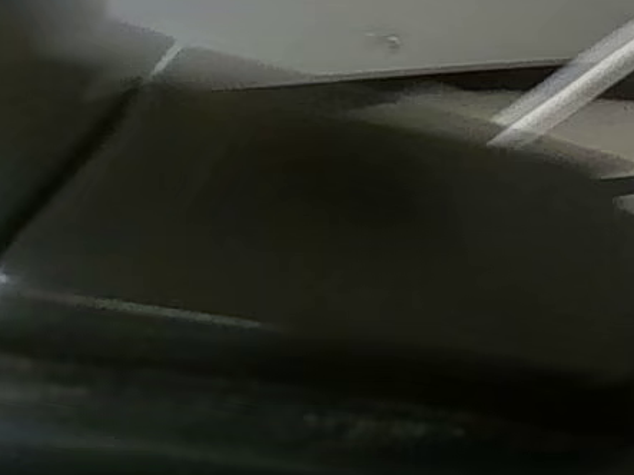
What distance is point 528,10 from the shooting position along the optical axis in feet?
1.199

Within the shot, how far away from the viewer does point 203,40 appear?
1.214ft

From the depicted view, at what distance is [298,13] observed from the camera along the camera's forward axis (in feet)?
1.193

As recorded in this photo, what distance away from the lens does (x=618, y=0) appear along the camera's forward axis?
0.363 meters

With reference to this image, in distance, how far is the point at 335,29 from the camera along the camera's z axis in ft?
1.210

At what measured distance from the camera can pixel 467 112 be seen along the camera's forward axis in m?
0.404

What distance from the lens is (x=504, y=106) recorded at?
1.279 feet

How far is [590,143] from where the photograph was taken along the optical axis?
0.374 metres

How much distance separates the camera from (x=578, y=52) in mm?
379
